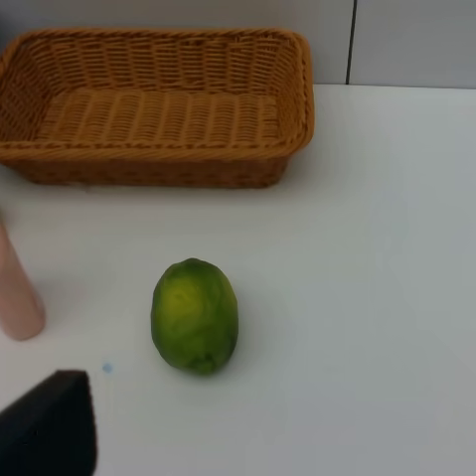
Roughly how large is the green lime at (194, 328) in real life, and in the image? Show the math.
Actual size ≈ 7.9 cm
Endpoints: (194, 258), (194, 373)
Size in the image = 373 - 258 = 115 px
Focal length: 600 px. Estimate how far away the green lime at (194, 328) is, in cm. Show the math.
Distance = focal length · actual size / size in the image = 600 · 7.9 / 115 = 41.2 cm
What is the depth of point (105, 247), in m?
0.503
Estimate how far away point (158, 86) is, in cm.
64.8
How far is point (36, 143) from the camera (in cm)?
49.3
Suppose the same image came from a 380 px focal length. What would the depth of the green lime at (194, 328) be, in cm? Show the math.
Distance = focal length · actual size / size in the image = 380 · 7.9 / 115 = 26.1 cm
